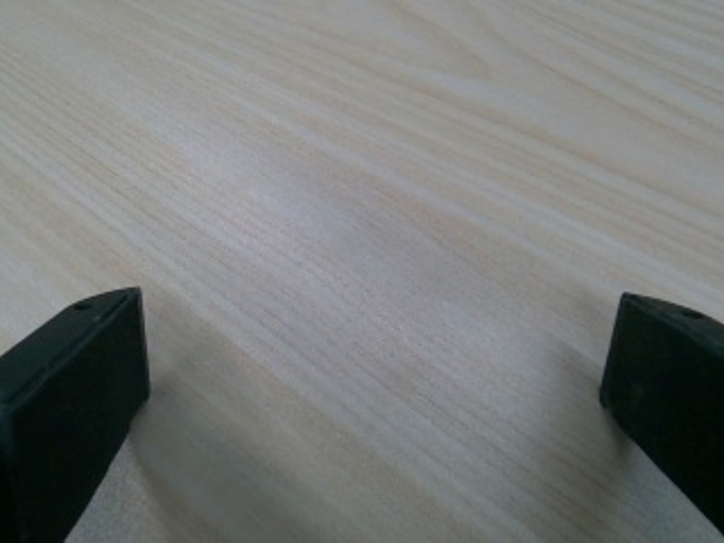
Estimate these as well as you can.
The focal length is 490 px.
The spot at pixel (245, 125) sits 12.9 cm from the camera.
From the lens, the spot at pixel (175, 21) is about 14.6 cm away.
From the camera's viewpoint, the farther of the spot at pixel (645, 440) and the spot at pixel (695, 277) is the spot at pixel (695, 277).
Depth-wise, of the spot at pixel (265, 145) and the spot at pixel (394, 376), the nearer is the spot at pixel (394, 376).
